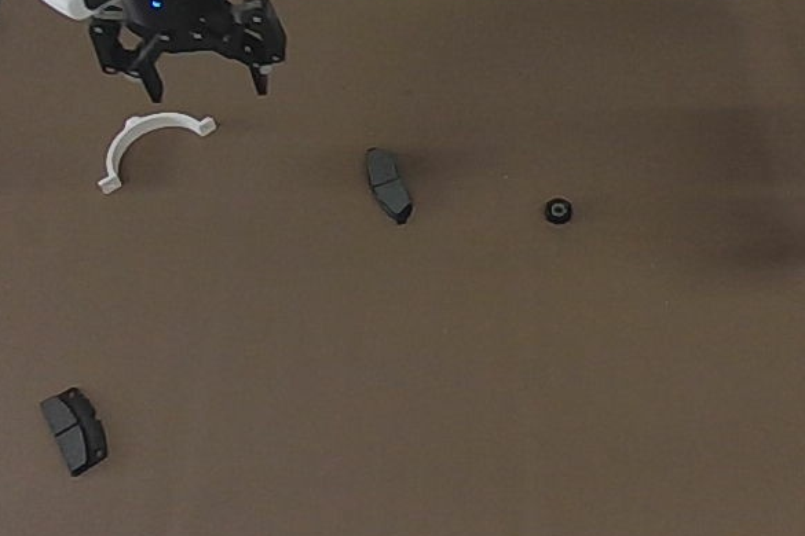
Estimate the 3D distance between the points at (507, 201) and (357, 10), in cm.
38.8
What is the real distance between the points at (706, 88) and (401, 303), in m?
0.500
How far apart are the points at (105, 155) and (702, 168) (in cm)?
74.0
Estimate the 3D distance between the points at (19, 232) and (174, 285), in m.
0.207
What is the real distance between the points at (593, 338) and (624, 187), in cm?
20.4
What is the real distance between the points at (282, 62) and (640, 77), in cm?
48.8
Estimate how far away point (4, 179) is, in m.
1.030
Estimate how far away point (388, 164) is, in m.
1.044
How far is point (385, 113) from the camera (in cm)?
110.4
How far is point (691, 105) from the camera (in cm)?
112.2
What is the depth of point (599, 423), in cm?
87.0
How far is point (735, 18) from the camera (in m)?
1.220
